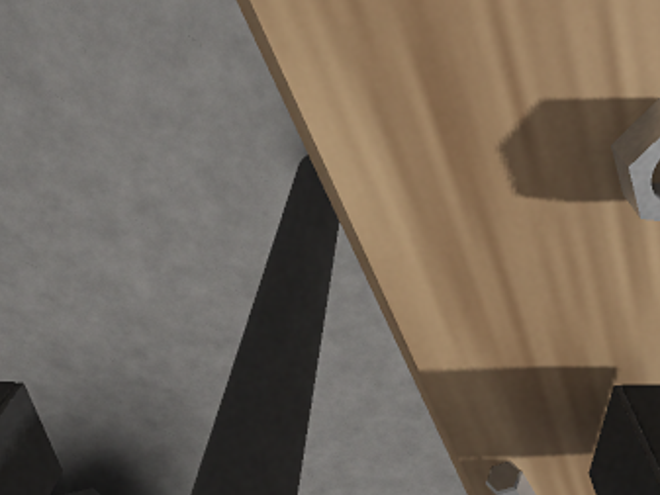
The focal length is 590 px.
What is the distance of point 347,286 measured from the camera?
3.969 feet

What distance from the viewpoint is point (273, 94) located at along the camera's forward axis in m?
1.01

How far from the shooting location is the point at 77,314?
131.0 centimetres

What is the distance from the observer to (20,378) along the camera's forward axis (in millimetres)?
1429

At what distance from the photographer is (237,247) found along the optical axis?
1.18m

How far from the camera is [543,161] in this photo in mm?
73

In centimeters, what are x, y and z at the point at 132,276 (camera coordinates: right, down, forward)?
(-39.6, 6.1, 124.5)

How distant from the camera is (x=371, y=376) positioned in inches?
52.60

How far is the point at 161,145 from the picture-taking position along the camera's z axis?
1.08 m

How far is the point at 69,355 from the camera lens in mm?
1376
